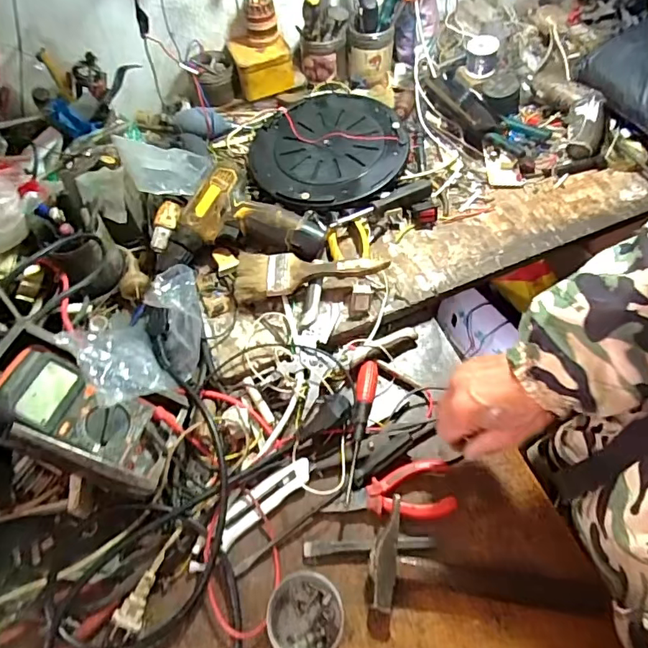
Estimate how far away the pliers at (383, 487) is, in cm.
51.0
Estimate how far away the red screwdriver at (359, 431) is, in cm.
55.4
